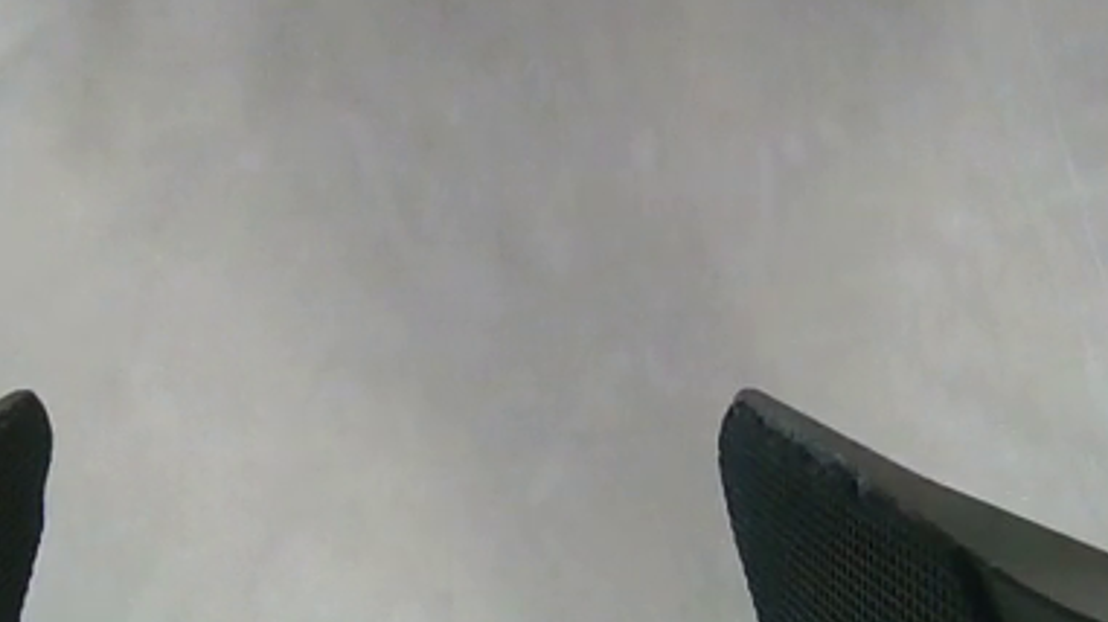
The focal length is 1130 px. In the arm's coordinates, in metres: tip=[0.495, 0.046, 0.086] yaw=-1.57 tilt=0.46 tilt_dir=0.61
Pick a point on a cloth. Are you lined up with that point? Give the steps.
Cloth: at (408, 149)
Spot straight below the gripper: (488, 209)
Offset right in the image ≈ -0.015 m
Offset up in the image ≈ 0.010 m
Image right, in the arm's axes = (cos(yaw), sin(yaw)) = (cos(-1.57), sin(-1.57)) = (0.001, -1.000)
Image up, in the arm's axes = (-sin(yaw), cos(yaw)) = (1.000, 0.001)
Move = offset right × image right + offset up × image up = -0.015 × (0.001, -1.000) + 0.010 × (1.000, 0.001) = (0.010, 0.015) m
Target = tip + move = (0.495, 0.046) + (0.010, 0.015) = (0.505, 0.061) m
Length of the move = √(0.010² + 0.015²) = 0.018 m
Lined up (within 0.02 m)? 0.018 < 0.02, so yes
